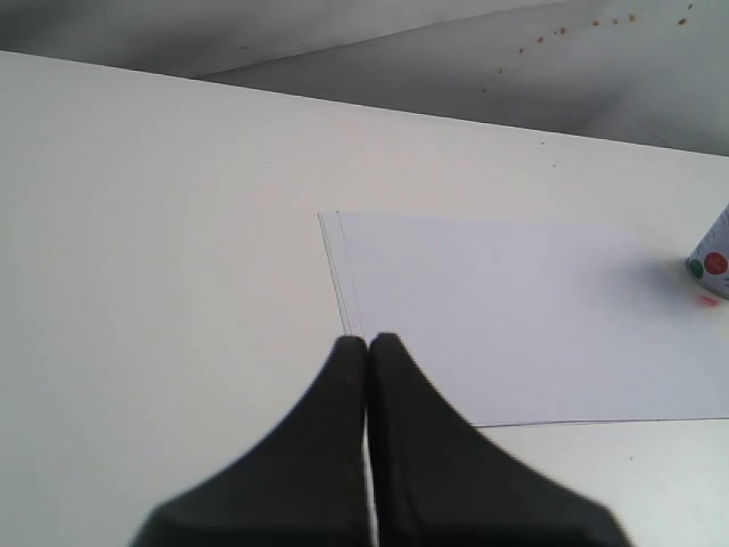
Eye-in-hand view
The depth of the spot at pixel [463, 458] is 70 mm.
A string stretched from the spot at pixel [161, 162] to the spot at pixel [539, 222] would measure 356 mm.
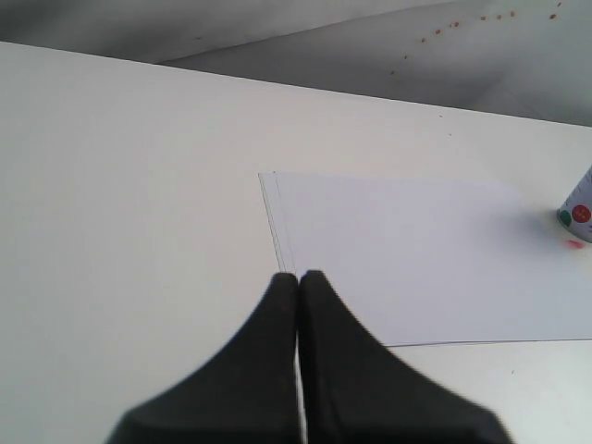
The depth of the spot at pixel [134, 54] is 732 mm.
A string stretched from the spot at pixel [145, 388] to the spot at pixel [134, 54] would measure 590 mm.
